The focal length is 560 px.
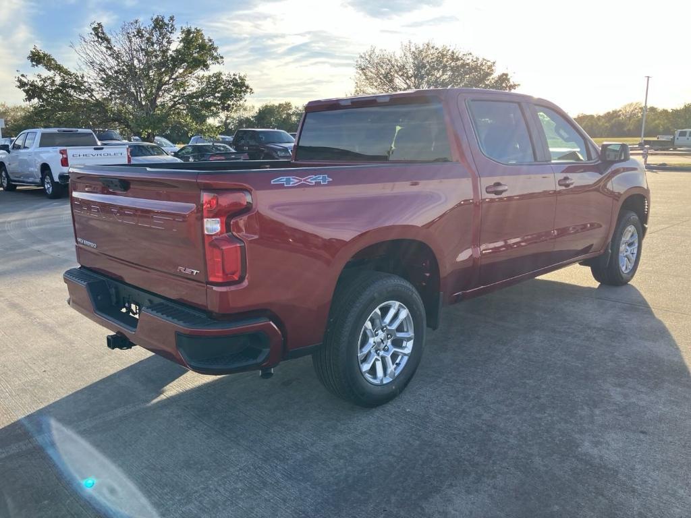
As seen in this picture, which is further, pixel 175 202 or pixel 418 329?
pixel 418 329

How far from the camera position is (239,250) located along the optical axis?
2.67m

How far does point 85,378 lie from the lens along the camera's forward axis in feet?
12.9

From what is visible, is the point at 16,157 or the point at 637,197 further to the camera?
the point at 16,157

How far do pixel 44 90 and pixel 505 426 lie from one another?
28.9m

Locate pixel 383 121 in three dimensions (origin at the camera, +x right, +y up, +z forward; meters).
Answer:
(0.30, 1.09, 4.41)

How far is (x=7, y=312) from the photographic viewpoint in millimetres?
5387

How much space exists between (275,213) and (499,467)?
1.71 meters

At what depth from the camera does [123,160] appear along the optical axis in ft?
48.3

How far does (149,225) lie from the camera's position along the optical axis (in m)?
3.01

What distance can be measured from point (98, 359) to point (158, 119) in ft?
79.6

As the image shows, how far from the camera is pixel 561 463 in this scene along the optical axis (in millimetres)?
2873

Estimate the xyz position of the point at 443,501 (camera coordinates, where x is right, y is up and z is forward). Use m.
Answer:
(0.45, -1.12, 2.59)

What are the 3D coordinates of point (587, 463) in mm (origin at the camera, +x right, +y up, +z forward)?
(1231, -1042, 2855)

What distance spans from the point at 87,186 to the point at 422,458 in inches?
105

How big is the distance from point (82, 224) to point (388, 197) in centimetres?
208

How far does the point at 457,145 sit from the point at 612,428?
2.07m

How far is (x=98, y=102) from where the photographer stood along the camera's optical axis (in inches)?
1054

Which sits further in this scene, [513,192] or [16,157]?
[16,157]

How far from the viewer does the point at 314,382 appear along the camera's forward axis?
392 cm

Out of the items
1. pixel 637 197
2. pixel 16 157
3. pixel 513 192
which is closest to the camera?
pixel 513 192

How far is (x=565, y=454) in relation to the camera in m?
2.95

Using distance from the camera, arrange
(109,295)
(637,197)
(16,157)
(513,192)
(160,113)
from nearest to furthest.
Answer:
(109,295) < (513,192) < (637,197) < (16,157) < (160,113)
